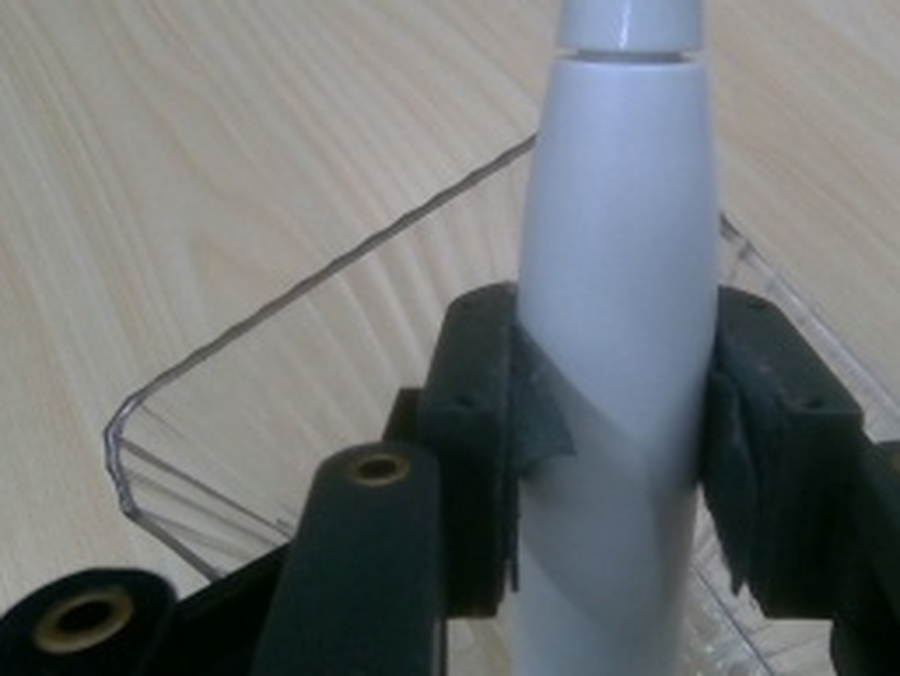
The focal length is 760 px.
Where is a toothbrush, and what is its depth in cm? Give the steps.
Position in the image: (614, 302)
Edge pixels: (519, 293), (715, 295)
Apparent size = sqrt((715 - 519)**2 + (295 - 293)**2) = 196 px
True size ~ 2.3 cm
Depth = focal length * true size / apparent size = 760 * 2.3 / 196 = 8.9 cm
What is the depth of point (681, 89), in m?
0.082
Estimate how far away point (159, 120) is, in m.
0.280
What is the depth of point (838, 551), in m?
0.074
